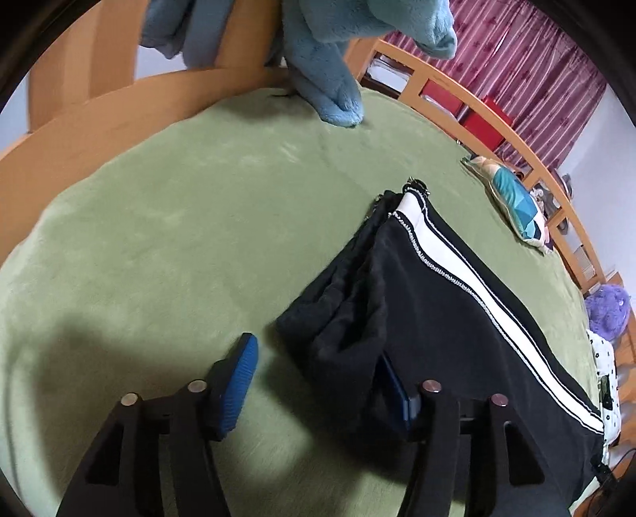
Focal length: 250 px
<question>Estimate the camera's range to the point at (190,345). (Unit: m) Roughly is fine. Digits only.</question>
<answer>0.10</answer>
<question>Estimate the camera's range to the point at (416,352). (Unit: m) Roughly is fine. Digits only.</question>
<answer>0.14</answer>
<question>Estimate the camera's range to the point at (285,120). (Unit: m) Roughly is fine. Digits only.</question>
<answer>0.27</answer>
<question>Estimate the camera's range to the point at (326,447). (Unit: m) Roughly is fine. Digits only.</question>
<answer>0.09</answer>
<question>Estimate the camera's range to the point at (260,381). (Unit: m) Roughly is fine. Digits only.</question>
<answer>0.10</answer>
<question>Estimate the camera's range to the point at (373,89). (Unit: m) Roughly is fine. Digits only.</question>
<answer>1.26</answer>
